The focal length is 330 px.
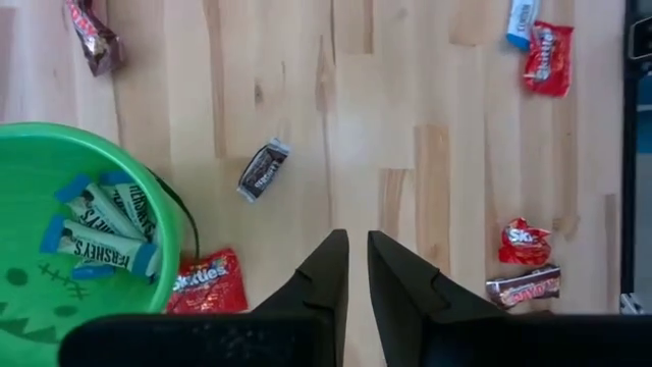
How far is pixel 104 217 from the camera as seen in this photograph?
0.982 ft

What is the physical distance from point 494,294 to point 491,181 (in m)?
0.133

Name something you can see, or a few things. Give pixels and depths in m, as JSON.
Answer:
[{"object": "red packet", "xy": [208, 283], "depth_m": 0.343}]

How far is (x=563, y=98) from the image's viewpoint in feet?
1.297

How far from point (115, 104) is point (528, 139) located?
0.459 m

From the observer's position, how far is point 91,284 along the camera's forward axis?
30.5 centimetres

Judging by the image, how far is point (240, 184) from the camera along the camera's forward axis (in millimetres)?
340

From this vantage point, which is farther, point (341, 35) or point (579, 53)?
point (579, 53)

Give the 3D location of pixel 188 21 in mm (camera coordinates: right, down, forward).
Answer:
(-144, -169, 336)

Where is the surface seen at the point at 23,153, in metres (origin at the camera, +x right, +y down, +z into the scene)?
(-0.211, -0.023, 0.226)

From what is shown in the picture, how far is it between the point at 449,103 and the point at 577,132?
17.0 cm

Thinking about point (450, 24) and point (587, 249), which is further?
point (587, 249)

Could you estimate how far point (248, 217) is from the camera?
35.4 centimetres

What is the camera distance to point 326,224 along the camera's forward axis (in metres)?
0.366

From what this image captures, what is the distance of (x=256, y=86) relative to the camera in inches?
13.71

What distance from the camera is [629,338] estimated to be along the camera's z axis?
35mm

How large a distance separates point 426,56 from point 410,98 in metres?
0.051

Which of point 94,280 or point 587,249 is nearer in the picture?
point 94,280
